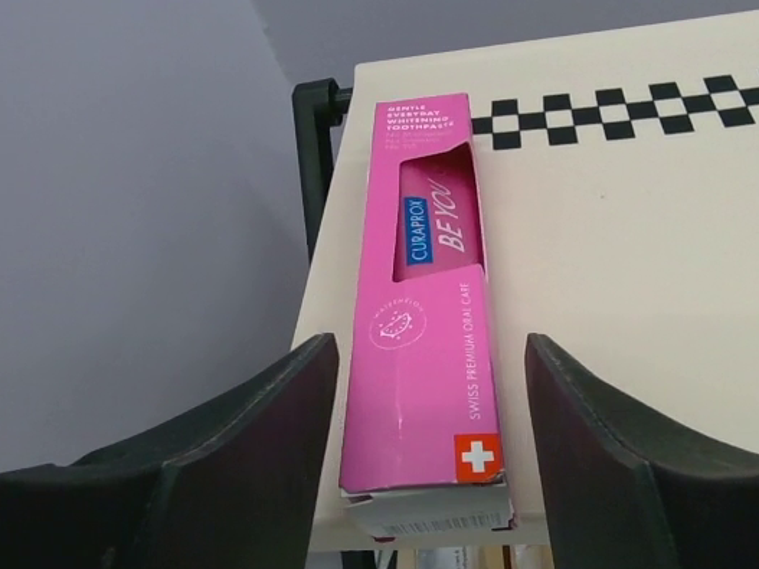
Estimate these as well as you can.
How far back from the lens is the pink toothpaste carton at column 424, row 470 in mm?
Answer:
118mm
